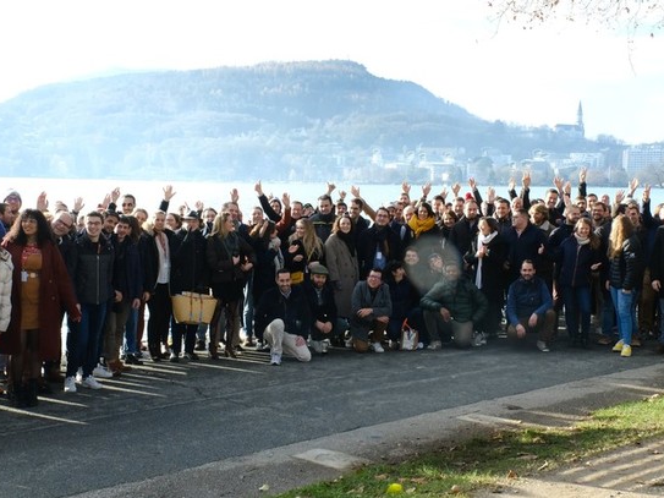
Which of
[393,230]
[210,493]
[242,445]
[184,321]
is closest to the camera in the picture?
[210,493]

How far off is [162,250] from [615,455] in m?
5.95

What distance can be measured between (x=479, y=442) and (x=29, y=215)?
182 inches

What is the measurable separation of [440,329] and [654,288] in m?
2.83

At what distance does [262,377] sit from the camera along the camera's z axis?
991 cm

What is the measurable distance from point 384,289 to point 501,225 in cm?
233

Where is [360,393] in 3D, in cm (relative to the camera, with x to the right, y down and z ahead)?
(29, 150, 918)

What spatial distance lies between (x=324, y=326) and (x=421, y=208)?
271 cm

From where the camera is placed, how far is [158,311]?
10.8 m

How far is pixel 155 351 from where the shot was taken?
10.8 meters

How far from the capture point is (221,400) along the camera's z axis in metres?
8.70

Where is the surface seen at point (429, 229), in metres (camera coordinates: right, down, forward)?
(1.42, -0.29, 12.91)

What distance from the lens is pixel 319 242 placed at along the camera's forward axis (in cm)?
1200

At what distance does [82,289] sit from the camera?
9.21 m

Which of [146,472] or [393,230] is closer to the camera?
[146,472]

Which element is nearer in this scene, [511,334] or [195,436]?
[195,436]

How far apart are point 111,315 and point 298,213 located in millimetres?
4677

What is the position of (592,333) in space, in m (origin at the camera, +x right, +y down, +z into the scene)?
(3.93, 1.28, 13.46)

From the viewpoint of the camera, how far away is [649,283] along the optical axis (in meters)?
12.4

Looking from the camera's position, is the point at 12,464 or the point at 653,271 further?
the point at 653,271

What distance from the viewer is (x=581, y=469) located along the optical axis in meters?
6.46

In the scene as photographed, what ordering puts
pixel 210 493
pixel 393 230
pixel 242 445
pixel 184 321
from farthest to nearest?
pixel 393 230 → pixel 184 321 → pixel 242 445 → pixel 210 493

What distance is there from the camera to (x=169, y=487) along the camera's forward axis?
605cm
